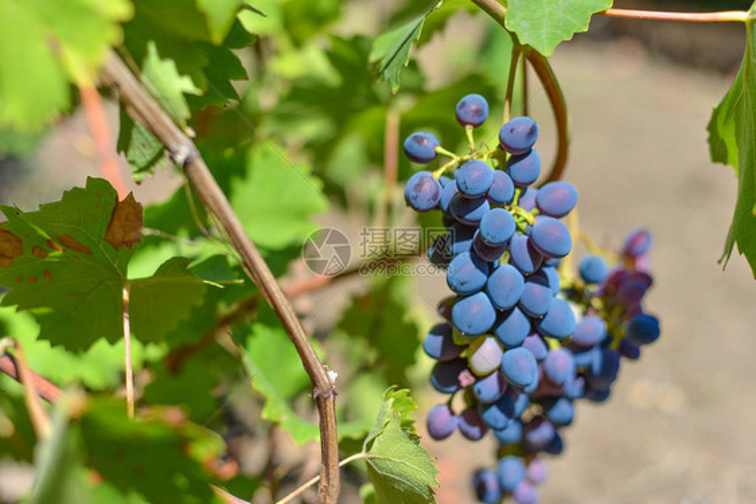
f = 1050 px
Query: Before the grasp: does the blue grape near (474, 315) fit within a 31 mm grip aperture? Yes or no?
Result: yes
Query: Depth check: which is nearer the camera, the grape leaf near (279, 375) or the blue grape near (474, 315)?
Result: the blue grape
